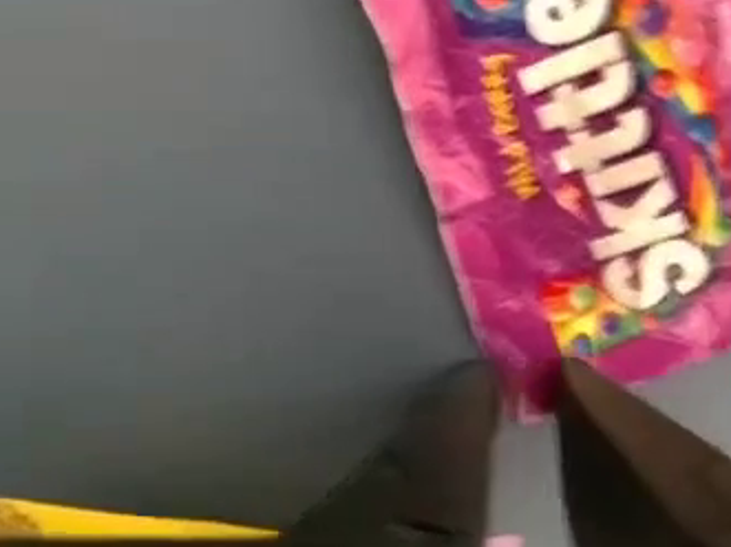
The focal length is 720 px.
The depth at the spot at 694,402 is 0.104 metres.
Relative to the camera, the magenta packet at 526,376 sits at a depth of 0.097 metres.
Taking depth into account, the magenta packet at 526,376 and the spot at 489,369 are 0.005 metres apart.
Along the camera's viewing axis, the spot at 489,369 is 0.099 metres out.
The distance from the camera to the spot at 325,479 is 0.102 metres.
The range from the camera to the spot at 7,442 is 0.097 metres.
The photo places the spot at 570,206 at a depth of 0.088 metres.
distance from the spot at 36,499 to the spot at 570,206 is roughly 0.079 metres
